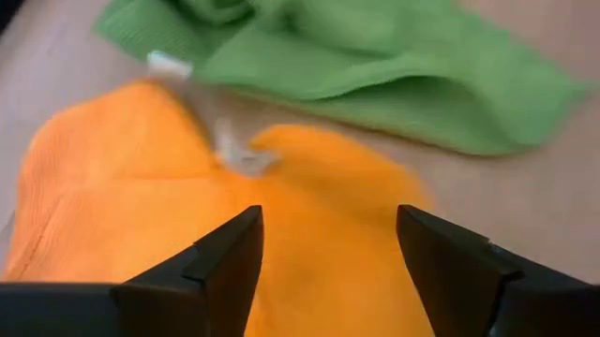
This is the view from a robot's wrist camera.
Input: The cloth at (x=127, y=188), relative to the gripper: left side or right side?
Output: It's left for the cloth at (x=127, y=188).
Input: How much further along its pointing direction must the tool tip go to reach the level of the cloth at (x=127, y=188)? Report lengths in meters.
Output: Close to 0.054 m.
